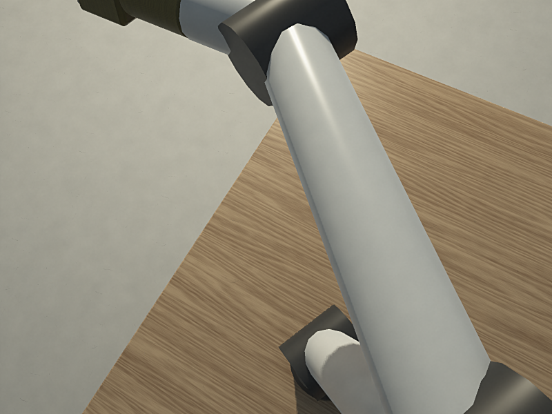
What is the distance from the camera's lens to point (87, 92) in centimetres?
156.7

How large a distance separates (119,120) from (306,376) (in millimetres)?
1207

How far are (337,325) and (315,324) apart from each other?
2.2 centimetres

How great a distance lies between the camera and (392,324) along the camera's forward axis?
0.212 metres

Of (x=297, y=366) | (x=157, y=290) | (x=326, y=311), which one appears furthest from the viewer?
(x=157, y=290)

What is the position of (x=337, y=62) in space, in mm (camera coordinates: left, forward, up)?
(-35, 308, 83)

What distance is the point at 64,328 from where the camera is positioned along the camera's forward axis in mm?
1303

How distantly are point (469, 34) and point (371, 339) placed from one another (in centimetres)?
145.8

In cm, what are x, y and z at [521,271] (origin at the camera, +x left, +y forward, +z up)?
(-27.9, 61.1, -7.3)

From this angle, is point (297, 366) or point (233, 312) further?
point (233, 312)

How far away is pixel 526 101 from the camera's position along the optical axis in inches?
54.57

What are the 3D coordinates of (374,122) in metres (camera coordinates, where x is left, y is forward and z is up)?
(-0.129, 0.706, 0.111)

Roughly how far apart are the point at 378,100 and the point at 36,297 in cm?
103.1

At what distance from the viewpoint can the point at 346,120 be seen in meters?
0.272

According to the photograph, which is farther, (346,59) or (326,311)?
(346,59)

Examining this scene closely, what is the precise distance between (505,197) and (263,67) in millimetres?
440

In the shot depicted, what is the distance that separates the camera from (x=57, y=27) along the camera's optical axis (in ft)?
5.501

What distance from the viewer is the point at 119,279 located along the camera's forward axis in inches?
52.52

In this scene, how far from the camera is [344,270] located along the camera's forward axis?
238 mm

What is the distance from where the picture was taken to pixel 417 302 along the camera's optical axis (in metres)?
0.213

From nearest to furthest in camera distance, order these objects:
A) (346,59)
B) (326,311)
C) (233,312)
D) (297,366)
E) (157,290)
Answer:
1. (297,366)
2. (326,311)
3. (233,312)
4. (346,59)
5. (157,290)

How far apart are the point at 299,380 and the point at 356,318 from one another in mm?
357
